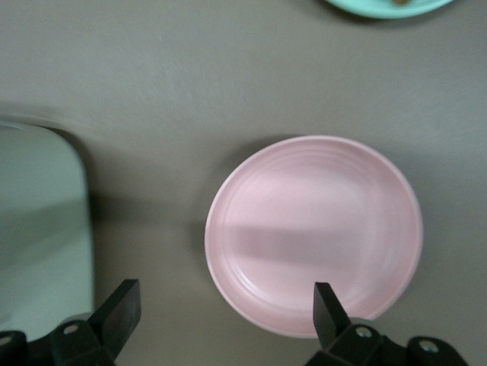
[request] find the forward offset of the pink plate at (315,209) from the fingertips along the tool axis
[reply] Close to 5.0 inches.
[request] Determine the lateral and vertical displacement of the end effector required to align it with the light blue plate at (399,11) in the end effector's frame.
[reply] To line the gripper up with the light blue plate at (399,11) in its own frame, it should move 5.3 inches right and 7.7 inches up.
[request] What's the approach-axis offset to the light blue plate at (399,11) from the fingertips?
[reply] About 3.5 inches, forward only.
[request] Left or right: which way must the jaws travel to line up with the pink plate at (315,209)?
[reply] Right.
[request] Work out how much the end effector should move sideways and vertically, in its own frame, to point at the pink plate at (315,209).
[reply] The sideways and vertical offset from the gripper's axis to the pink plate at (315,209) is 3.1 inches right and 1.1 inches up.
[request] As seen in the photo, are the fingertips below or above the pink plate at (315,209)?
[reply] The fingertips appear below the pink plate at (315,209) in the photo.
